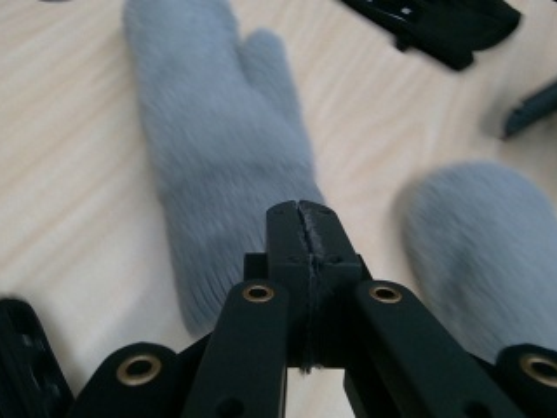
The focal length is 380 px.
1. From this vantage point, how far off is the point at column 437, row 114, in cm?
about 25.4 cm
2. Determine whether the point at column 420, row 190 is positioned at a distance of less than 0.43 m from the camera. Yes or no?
yes
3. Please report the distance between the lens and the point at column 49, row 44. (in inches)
about 9.4 in
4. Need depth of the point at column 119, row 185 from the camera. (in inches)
about 7.8 in
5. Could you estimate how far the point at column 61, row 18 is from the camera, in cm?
about 25.2 cm
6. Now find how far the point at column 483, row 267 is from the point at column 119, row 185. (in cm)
about 18.0 cm
